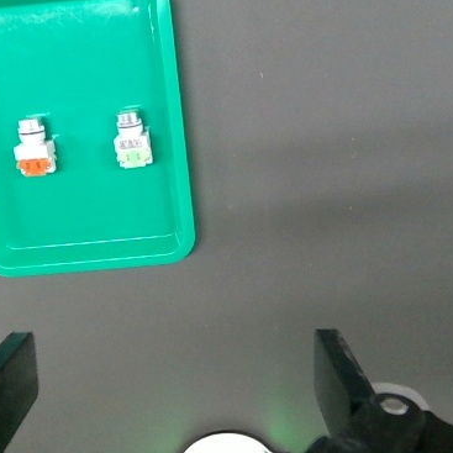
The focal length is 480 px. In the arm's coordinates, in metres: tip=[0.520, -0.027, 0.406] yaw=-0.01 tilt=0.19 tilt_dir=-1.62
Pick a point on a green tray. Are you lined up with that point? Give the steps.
Green tray: at (68, 49)
Spot straight below the gripper: (200, 139)
Offset right in the picture ≈ -0.144 m
Offset up in the picture ≈ 0.105 m
Picture right, in the arm's axes = (cos(yaw), sin(yaw)) = (cos(-0.01), sin(-0.01)) = (1.000, -0.010)
Picture up, in the arm's axes = (-sin(yaw), cos(yaw)) = (0.010, 1.000)
Move = offset right × picture right + offset up × picture up = -0.144 × (1.000, -0.010) + 0.105 × (0.010, 1.000) = (-0.143, 0.106) m
Goal = tip + move = (0.520, -0.027) + (-0.143, 0.106) = (0.377, 0.079) m
Length of the move = √((-0.143)² + 0.106²) = 0.178 m
Lined up (within 0.02 m)? 0.178 ≥ 0.02, so no
